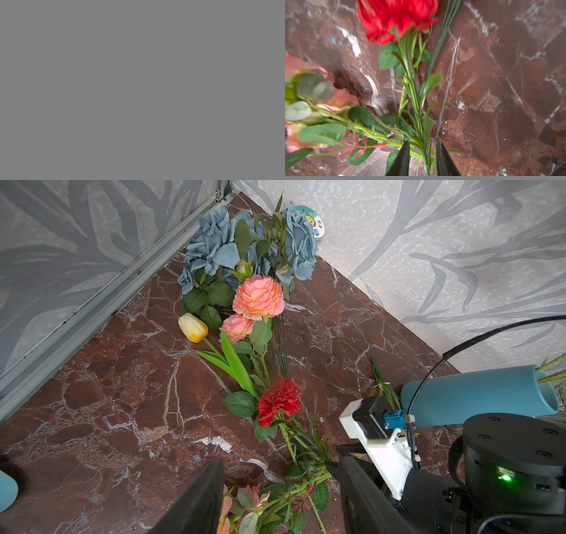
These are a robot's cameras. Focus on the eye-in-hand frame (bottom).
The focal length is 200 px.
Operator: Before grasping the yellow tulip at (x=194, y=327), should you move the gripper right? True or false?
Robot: False
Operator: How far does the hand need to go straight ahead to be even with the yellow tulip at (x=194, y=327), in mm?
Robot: Roughly 224 millimetres.
